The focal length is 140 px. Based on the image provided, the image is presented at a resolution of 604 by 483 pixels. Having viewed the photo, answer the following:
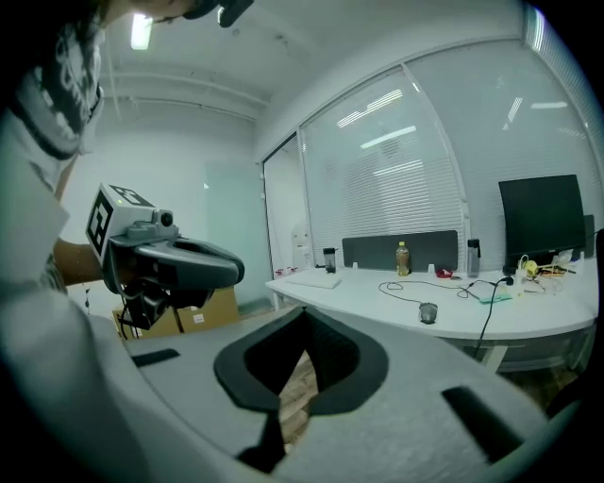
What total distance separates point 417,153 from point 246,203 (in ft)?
6.96

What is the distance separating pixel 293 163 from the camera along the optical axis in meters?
2.39

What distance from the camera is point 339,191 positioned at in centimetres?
120.2

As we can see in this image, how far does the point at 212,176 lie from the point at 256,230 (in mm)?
1056

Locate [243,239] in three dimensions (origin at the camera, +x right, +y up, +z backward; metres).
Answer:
(-0.878, -0.011, -2.016)

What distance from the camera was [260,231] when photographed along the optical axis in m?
2.16

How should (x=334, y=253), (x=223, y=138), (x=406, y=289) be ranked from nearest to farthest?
1. (x=406, y=289)
2. (x=334, y=253)
3. (x=223, y=138)

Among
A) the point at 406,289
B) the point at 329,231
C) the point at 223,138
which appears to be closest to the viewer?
the point at 406,289

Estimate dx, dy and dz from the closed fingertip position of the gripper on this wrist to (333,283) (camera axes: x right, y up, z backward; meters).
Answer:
(0.179, -0.203, -0.668)

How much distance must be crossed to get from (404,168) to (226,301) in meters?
2.13

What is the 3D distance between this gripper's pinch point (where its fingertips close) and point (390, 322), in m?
0.46

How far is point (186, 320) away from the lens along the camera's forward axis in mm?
1170

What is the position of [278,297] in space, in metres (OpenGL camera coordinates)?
(-0.174, -0.425, -0.966)

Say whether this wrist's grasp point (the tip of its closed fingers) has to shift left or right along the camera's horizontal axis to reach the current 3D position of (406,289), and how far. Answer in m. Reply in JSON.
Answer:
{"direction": "right", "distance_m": 0.513}

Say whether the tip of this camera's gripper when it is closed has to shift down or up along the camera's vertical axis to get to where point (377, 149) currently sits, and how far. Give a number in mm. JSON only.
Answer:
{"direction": "up", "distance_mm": 731}

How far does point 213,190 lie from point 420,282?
2.46 m

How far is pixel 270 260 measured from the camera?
2208 mm

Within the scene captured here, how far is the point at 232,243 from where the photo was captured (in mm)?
1926

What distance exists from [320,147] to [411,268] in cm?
135.3

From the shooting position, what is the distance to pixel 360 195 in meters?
1.06

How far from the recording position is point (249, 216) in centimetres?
208.0

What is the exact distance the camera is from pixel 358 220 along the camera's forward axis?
1095 mm

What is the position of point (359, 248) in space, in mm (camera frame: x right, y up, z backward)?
(436, -79, -1063)

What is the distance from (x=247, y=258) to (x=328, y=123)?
200.2 cm

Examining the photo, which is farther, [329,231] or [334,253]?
[329,231]

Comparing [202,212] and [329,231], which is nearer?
[329,231]
